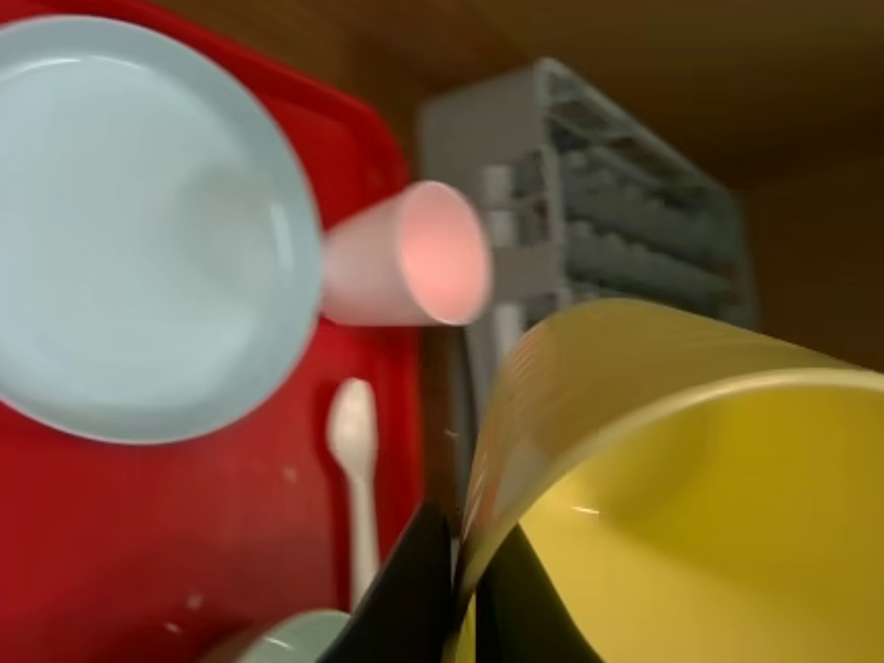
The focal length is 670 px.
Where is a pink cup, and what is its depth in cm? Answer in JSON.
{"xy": [407, 269], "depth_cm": 32.0}
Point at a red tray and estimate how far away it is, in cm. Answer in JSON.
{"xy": [23, 542], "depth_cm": 24.7}
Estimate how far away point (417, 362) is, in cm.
42.6
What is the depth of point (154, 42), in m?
0.307
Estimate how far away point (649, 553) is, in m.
0.146
